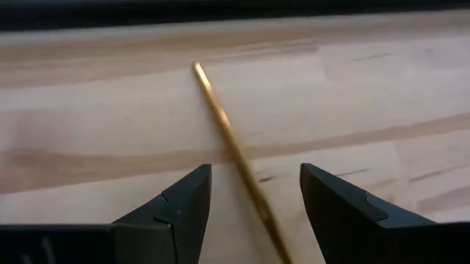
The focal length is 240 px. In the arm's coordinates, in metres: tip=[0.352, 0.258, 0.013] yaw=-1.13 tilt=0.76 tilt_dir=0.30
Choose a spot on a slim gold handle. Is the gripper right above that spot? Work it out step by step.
Slim gold handle: at (237, 151)
Going straight down, the gripper lands at: (250, 183)
Gap right in the image ≈ -0.008 m
Gap up in the image ≈ 0.017 m
Image right, in the arm's axes = (cos(yaw), sin(yaw)) = (cos(-1.13), sin(-1.13)) = (0.427, -0.904)
Image up, in the arm's axes = (-sin(yaw), cos(yaw)) = (0.904, 0.427)
Move = gap right × image right + gap up × image up = -0.008 × (0.427, -0.904) + 0.017 × (0.904, 0.427) = (0.012, 0.014) m
Target = tip + move = (0.352, 0.258) + (0.012, 0.014) = (0.364, 0.272) m
Length of the move = √(0.012² + 0.014²) = 0.018 m
Lined up (within 0.02 m)? 0.018 < 0.02, so yes
